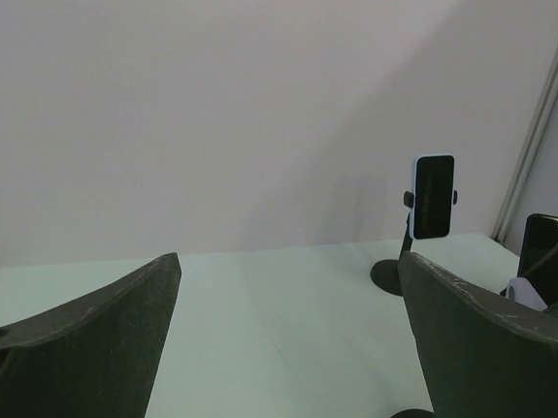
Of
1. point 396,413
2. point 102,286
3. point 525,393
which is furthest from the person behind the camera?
point 102,286

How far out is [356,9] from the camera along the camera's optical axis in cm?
65.7

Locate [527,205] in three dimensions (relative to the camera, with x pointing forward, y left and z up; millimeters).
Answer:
(945, -641, 10)

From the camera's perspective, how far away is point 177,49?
609 millimetres

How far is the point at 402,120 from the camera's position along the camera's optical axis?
786mm

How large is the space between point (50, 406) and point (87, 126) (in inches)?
25.00

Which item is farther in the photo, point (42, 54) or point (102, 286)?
point (102, 286)

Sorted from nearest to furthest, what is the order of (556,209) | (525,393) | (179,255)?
1. (525,393)
2. (179,255)
3. (556,209)

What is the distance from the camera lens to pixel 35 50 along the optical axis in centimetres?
55.8

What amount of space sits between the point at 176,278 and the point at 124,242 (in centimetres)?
63.9

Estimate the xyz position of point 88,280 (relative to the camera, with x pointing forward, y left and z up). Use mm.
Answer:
(683, 337, -127)

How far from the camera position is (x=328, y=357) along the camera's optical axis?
1.856 feet

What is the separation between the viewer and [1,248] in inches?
26.40

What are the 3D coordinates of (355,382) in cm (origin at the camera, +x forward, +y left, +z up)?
(52.7, -10.8, -24.3)

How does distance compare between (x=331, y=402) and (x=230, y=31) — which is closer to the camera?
(x=331, y=402)

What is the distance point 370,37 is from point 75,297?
27.12 inches

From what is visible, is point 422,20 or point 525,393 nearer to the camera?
point 525,393

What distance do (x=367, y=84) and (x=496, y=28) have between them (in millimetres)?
304

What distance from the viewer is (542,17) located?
0.77 metres

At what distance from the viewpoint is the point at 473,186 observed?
929 mm

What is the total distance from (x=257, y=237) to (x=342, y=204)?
19.9 centimetres

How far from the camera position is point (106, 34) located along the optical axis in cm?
57.3

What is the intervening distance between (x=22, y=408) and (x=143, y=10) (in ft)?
2.06
